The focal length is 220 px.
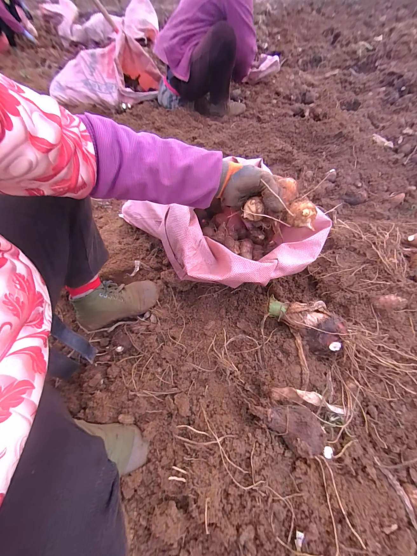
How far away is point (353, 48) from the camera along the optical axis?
1618 mm

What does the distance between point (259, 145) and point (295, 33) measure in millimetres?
1799

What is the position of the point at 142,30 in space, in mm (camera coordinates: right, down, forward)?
(-583, -2183, 1915)

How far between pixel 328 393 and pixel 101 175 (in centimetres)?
61.1

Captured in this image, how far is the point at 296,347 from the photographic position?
1.698 ft

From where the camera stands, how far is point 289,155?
955mm

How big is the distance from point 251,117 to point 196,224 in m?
0.963

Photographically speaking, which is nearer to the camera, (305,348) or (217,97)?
(305,348)

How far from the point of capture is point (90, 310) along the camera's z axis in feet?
1.830

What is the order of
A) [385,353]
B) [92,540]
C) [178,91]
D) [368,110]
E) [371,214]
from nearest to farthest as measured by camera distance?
[92,540] → [385,353] → [371,214] → [368,110] → [178,91]

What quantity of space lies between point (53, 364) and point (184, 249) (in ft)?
1.004

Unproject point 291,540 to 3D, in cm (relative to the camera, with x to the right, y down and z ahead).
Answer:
(14.2, 45.0, 37.1)

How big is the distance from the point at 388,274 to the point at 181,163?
0.588 metres

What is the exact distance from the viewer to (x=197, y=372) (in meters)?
0.530

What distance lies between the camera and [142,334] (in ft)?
1.907

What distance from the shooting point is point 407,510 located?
0.401 meters

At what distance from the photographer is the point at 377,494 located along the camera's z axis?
1.341ft

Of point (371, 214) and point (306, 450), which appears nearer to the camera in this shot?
point (306, 450)

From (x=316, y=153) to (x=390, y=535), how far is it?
1254 millimetres

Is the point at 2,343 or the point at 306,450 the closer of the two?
the point at 2,343

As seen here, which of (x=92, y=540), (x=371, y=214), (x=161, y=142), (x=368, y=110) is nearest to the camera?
(x=92, y=540)

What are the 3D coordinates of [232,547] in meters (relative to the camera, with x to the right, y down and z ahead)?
(0.041, 0.458, 0.368)

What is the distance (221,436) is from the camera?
1.407 feet
